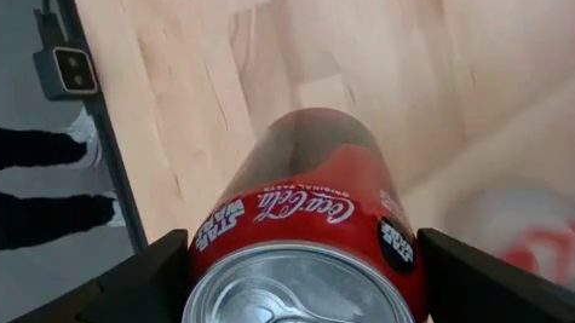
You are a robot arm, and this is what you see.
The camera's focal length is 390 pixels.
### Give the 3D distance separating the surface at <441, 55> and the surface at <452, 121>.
2.2 inches.

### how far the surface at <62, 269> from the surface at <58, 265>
0.8 inches.

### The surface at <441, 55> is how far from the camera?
13.3 inches.

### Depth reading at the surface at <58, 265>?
57.5 inches.

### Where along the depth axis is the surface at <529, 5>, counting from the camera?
12.6 inches.

